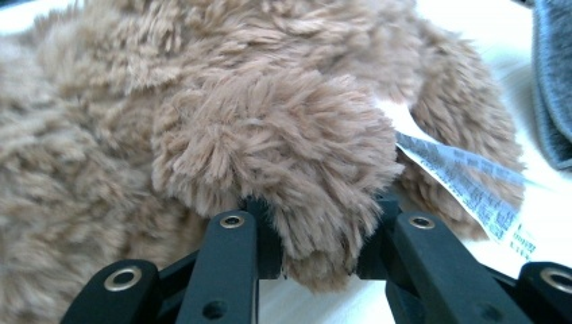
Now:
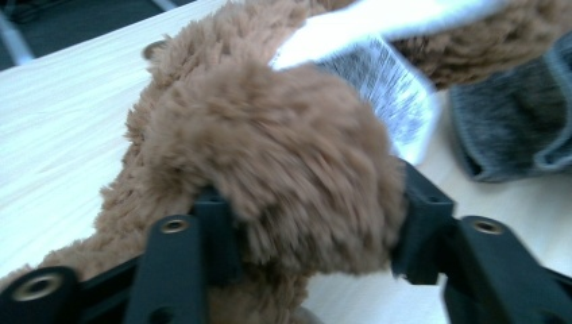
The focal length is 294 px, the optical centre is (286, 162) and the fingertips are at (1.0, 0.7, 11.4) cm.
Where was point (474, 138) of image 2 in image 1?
[566, 112]
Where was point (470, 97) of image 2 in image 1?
[565, 63]
